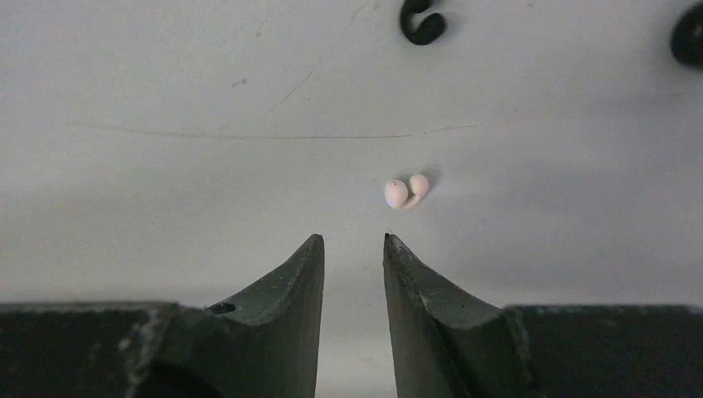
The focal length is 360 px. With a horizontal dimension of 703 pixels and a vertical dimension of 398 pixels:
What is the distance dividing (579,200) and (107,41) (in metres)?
0.306

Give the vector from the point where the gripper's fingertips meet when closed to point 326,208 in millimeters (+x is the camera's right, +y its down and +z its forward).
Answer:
(-17, -12, 75)

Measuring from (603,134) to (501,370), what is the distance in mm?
260

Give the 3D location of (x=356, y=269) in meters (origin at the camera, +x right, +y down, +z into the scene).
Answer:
(0.001, 0.047, 0.243)

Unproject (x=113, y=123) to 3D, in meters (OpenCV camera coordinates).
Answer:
(-0.128, -0.041, 0.187)

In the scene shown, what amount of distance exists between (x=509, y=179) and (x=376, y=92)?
109mm

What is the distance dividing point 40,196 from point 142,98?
80 mm

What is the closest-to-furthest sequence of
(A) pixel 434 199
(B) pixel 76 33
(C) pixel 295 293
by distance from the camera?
1. (C) pixel 295 293
2. (B) pixel 76 33
3. (A) pixel 434 199

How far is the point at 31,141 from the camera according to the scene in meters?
0.184

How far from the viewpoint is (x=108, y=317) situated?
3.4 cm

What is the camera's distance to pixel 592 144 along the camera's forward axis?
0.240 meters

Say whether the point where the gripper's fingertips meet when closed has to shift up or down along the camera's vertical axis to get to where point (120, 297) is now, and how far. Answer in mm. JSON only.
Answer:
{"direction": "down", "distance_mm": 43}

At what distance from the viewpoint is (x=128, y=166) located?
7.70 inches

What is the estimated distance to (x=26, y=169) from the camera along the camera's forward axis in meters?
0.188

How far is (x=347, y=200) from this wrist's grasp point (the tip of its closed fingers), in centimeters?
7.7

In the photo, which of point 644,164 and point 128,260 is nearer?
point 128,260

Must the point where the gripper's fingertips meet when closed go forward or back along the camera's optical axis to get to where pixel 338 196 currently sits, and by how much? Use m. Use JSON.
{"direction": "forward", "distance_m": 0.073}

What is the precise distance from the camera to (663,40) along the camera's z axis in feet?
0.731

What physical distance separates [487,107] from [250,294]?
0.189 metres

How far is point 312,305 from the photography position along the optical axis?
10.1 centimetres

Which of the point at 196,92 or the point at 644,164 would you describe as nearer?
the point at 196,92

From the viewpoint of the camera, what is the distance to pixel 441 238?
246mm

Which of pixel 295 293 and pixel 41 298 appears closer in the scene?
pixel 295 293

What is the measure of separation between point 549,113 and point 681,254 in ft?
0.610

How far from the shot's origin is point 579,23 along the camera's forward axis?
0.690 ft

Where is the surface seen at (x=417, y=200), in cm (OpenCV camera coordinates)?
(4.1, 0.0, 23.2)

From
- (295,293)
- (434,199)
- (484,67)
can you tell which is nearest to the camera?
(295,293)
